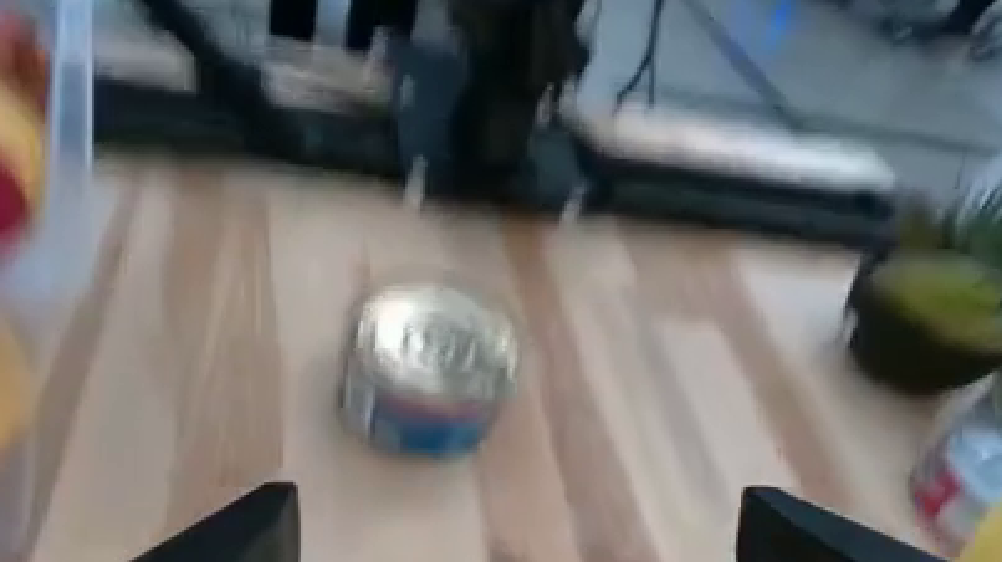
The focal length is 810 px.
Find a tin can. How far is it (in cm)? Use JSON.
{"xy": [433, 341], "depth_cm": 37.6}
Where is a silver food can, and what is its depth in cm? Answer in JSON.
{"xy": [985, 463], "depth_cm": 41.5}
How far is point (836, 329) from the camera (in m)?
0.537
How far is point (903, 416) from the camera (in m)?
0.485
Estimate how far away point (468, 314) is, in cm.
39.4
